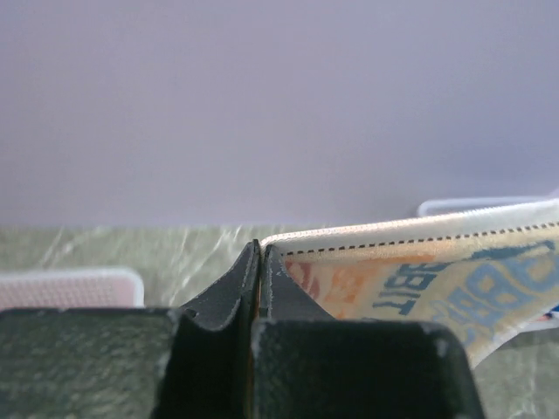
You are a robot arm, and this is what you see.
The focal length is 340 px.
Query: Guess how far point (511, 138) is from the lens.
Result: 596 millimetres
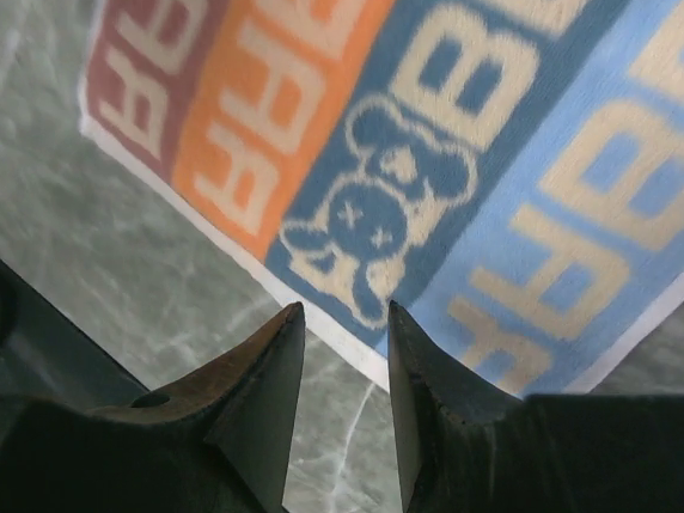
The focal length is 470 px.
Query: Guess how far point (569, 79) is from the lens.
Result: 135 millimetres
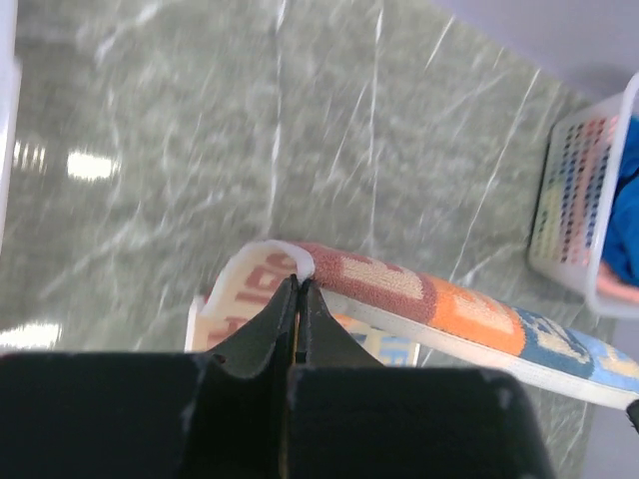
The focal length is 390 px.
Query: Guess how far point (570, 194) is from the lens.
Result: 454 millimetres
